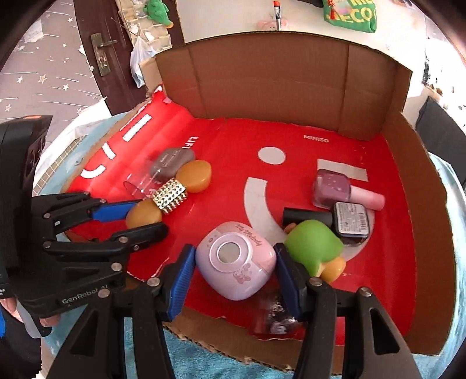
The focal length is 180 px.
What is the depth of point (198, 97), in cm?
24.8
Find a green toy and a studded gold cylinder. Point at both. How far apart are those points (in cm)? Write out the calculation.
Green toy: pixel (313, 245), depth ≈ 9.7 cm
Studded gold cylinder: pixel (172, 194), depth ≈ 15.8 cm
Difference in the image plane ≈ 10.9 cm
Depth difference = 15.8 - 9.7 = 6.1 cm
Distance = sqrt(difference in the image plane^2 + depth difference^2) = sqrt(10.9^2 + 6.1^2) = 12.5 cm
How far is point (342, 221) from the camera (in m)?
0.12
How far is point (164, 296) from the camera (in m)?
0.07
